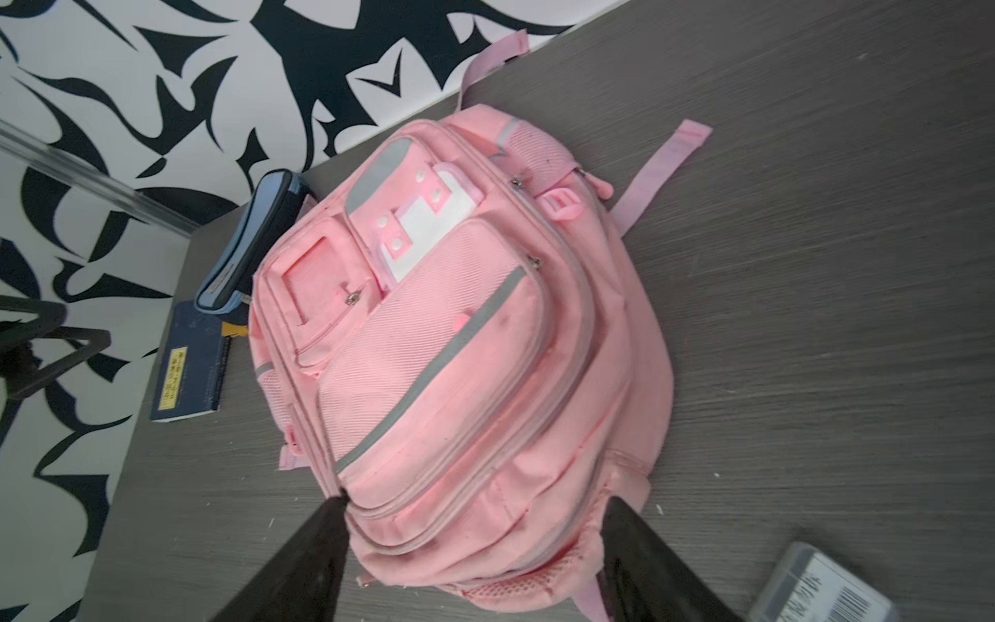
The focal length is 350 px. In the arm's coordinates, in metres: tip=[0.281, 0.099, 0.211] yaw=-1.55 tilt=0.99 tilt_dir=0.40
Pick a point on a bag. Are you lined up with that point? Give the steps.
Bag: pixel (457, 351)
Spot straight below the gripper: (585, 492)
Gap right in the image ≈ -0.065 m
Gap up in the image ≈ 0.078 m
Image right, in the arm's axes = (cos(yaw), sin(yaw)) = (cos(-1.55), sin(-1.55)) = (0.021, -1.000)
Image up, in the arm's axes = (-sin(yaw), cos(yaw)) = (1.000, 0.021)
Move = gap right × image right + gap up × image up = -0.065 × (0.021, -1.000) + 0.078 × (1.000, 0.021) = (0.077, 0.067) m
Target = tip + move = (0.281, 0.099) + (0.077, 0.067) = (0.358, 0.166) m
Distance to move = √(0.077² + 0.067²) = 0.102 m
Lined up (within 0.02 m)? 0.102 ≥ 0.02, so no
